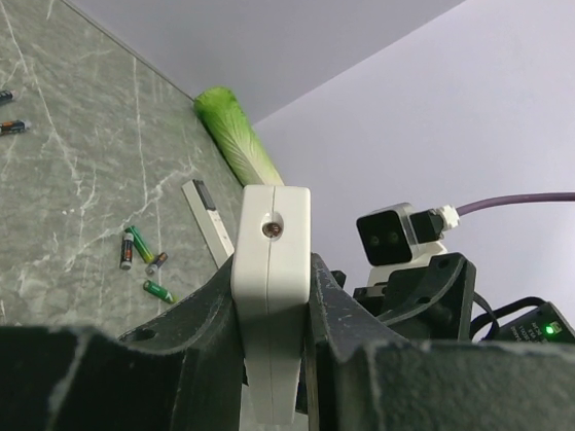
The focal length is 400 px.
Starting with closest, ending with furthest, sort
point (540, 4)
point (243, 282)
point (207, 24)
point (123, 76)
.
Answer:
1. point (243, 282)
2. point (123, 76)
3. point (207, 24)
4. point (540, 4)

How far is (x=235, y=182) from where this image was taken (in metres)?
0.817

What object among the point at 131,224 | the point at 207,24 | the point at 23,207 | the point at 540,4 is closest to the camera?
the point at 23,207

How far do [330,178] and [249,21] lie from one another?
0.362 metres

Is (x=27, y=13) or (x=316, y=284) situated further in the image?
(x=27, y=13)

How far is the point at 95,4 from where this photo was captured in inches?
23.66

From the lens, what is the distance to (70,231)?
1.213 feet

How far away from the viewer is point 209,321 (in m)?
0.085

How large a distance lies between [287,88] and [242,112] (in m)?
0.173

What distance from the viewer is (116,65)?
0.603m

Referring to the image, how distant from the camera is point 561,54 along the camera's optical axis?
2.546 ft

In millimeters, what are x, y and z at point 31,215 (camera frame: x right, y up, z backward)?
(-215, 0, -339)

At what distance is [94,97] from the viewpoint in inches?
20.03

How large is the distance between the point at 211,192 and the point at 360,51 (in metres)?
0.487

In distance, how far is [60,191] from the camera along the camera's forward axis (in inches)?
15.02

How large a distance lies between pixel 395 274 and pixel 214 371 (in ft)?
0.695

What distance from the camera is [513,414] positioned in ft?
0.101

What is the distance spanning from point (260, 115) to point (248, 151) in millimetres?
213

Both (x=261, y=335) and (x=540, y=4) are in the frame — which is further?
(x=540, y=4)

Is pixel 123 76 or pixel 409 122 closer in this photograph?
pixel 123 76

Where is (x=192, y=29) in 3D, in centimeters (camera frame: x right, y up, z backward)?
(-16.5, 32.6, -70.1)

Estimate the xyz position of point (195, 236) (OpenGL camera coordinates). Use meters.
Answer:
(-0.130, -0.029, -0.576)

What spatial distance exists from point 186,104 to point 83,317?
21.28 inches
